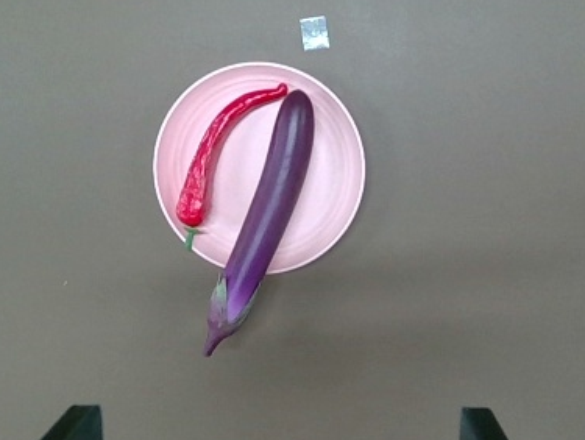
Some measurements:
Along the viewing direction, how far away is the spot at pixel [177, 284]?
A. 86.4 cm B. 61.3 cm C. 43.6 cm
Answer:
B
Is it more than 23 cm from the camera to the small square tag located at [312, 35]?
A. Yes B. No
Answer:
A
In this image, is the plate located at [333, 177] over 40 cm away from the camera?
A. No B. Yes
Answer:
B
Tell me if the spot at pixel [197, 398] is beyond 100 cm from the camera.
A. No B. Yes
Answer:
A
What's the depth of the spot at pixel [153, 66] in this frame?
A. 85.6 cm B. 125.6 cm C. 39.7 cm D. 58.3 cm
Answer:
D
